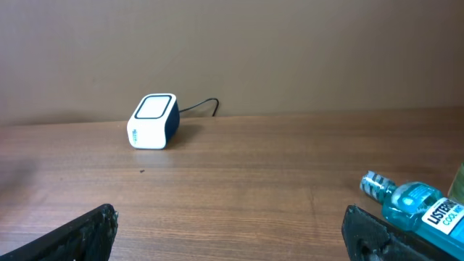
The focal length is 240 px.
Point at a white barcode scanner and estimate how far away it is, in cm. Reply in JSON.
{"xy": [155, 119], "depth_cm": 49.7}
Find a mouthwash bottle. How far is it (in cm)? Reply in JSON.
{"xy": [417, 210], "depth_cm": 25.7}
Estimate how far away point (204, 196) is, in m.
0.367
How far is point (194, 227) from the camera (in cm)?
31.5
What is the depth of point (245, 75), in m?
0.586
